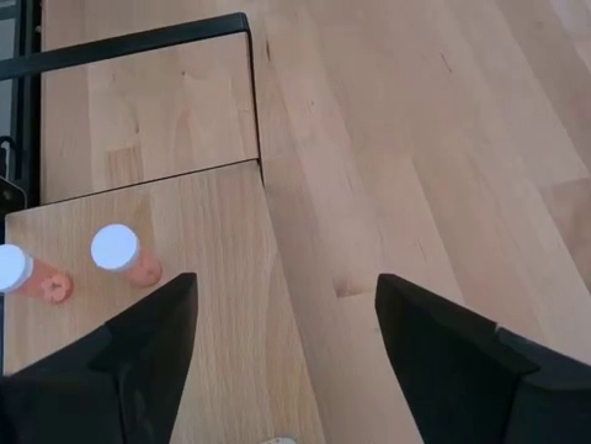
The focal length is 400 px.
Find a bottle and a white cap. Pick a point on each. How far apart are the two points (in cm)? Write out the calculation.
Bottle: pixel (121, 257), depth ≈ 22.1 cm
White cap: pixel (8, 264), depth ≈ 22.2 cm
Difference in the image plane ≈ 6.5 cm
Depth difference = 22.2 - 22.1 = 0.1 cm
Distance = sqrt(difference in the image plane^2 + depth difference^2) = sqrt(6.5^2 + 0.1^2) = 6.5 cm
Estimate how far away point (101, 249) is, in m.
0.223
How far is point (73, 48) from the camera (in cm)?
17.8
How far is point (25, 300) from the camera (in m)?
0.275
